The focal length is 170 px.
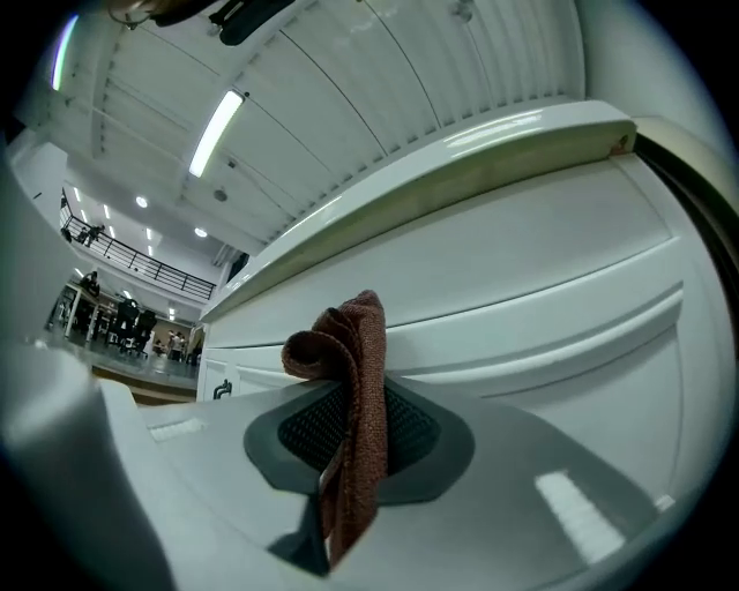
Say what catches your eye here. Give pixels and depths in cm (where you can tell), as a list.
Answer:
- cloth (355,394): 8.9 cm
- cabinet panel (554,290)

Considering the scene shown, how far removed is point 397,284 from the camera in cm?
14.3

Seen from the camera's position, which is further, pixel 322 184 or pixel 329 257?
pixel 322 184

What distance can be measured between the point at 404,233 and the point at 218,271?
22.096ft

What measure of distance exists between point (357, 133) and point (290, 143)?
0.81 metres

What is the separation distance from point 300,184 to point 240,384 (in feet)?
8.71

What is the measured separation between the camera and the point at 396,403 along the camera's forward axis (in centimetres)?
8.2

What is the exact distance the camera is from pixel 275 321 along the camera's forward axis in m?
0.23

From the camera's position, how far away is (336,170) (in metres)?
2.02

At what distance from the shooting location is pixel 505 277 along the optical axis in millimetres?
98

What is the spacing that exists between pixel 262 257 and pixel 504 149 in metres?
0.32

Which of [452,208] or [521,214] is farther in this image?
[452,208]

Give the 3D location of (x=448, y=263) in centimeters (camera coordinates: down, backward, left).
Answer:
(-2.0, -12.4, -6.0)

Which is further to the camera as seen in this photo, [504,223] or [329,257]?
[329,257]

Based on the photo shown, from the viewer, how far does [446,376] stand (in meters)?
0.09

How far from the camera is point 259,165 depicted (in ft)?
5.87

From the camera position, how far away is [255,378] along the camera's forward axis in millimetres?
217

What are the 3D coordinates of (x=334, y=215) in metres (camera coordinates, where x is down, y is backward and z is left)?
(-0.076, -0.168, 0.036)
